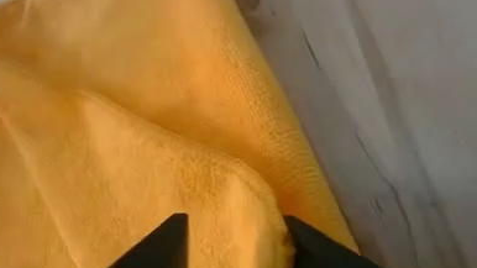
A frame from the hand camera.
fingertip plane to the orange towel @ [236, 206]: 2 cm.
